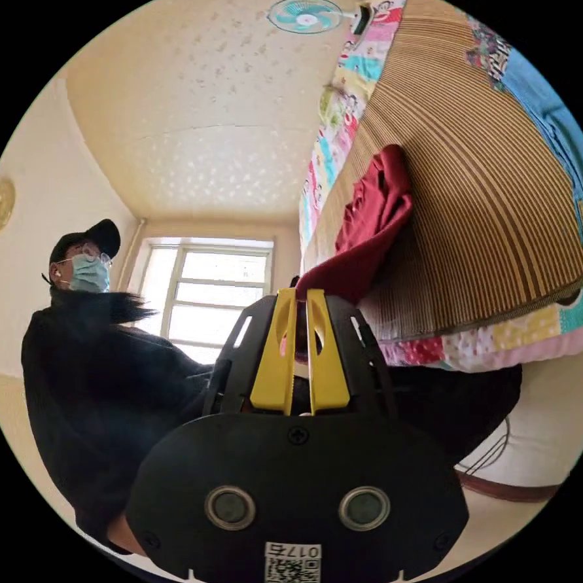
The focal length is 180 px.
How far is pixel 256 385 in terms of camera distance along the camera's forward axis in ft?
0.21

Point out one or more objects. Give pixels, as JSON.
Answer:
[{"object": "teal wall fan", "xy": [304, 14]}, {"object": "blue cloth", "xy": [559, 144]}]

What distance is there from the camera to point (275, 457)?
38 mm

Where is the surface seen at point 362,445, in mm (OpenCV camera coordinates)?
(20, 44, 39)

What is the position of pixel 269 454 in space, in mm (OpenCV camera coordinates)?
(-6, 45, 39)

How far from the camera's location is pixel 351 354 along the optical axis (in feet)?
0.24

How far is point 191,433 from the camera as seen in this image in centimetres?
4.2

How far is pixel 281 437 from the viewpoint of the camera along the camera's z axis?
0.04 m

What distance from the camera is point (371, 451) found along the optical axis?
0.121 feet

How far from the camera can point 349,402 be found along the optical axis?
0.06 metres

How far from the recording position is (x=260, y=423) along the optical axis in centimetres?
4.6

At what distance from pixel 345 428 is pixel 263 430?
0.081ft
